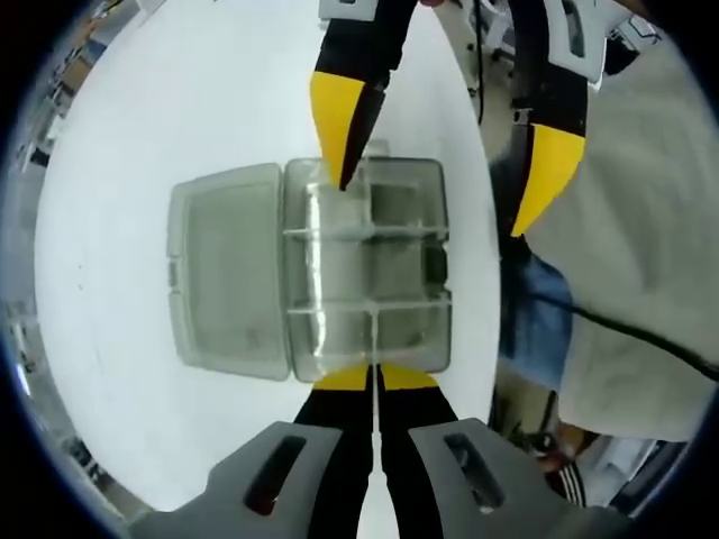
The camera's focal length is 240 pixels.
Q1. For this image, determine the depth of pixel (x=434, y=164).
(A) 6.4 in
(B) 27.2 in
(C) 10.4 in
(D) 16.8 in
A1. (A) 6.4 in

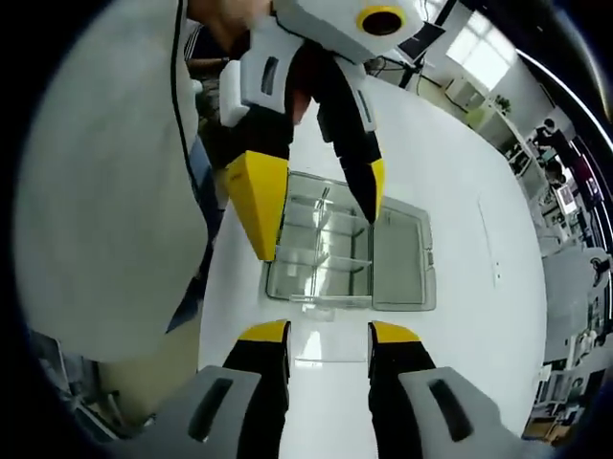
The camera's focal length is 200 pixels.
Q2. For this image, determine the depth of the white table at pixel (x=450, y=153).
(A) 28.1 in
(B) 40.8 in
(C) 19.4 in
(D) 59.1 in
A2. (C) 19.4 in

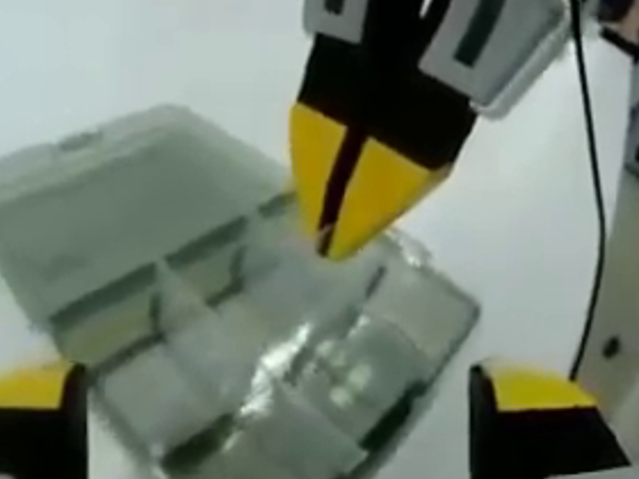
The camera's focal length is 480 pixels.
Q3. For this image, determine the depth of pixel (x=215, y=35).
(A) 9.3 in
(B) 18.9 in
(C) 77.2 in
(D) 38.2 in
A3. (B) 18.9 in

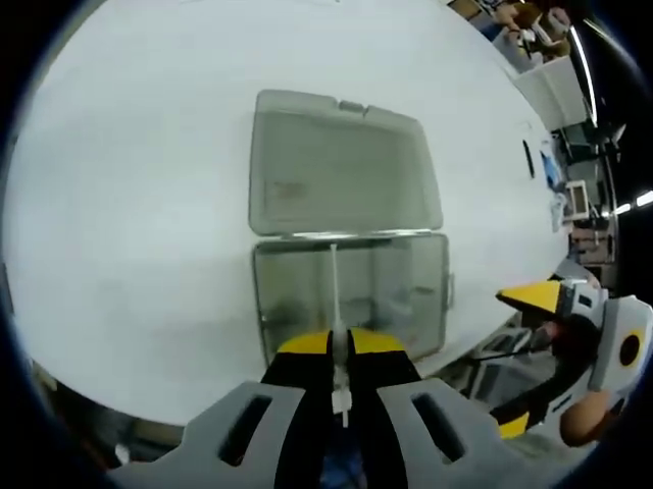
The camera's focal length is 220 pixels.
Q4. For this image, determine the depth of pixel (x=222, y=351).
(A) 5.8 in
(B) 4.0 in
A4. (A) 5.8 in

